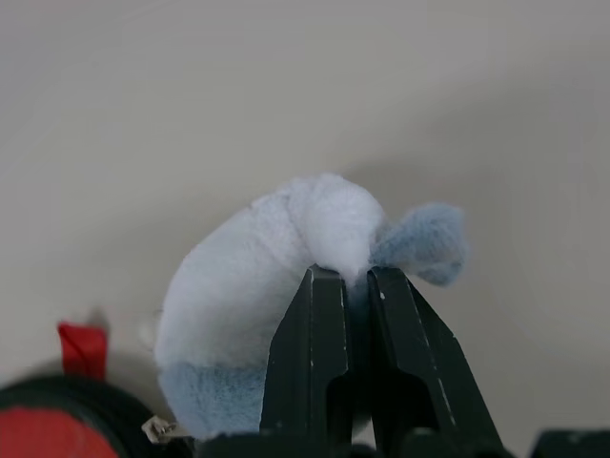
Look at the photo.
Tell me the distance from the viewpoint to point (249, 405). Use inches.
3.6
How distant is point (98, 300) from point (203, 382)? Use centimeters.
12.2
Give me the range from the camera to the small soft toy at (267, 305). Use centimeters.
9.6
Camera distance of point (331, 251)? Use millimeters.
87
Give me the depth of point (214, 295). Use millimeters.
99
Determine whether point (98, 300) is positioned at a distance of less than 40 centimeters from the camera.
yes
